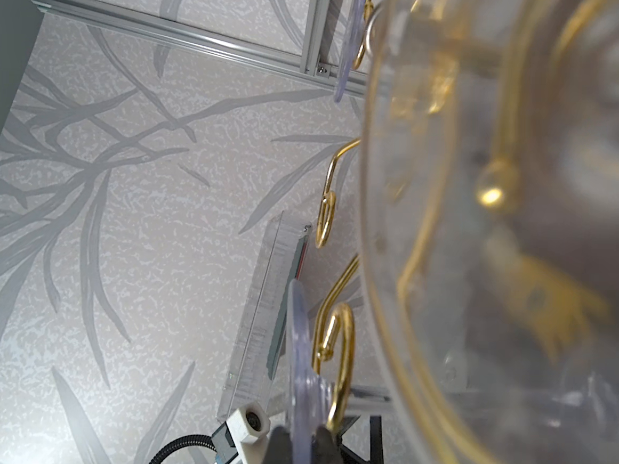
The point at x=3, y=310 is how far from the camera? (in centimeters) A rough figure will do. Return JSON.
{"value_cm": 62}
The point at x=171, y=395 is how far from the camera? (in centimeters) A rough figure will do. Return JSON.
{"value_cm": 64}
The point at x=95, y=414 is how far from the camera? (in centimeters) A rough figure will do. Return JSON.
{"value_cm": 62}
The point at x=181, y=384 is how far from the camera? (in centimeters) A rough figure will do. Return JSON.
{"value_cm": 64}
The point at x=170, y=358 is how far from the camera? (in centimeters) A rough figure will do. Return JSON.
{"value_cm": 65}
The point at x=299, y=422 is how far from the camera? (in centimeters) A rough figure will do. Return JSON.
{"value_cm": 9}
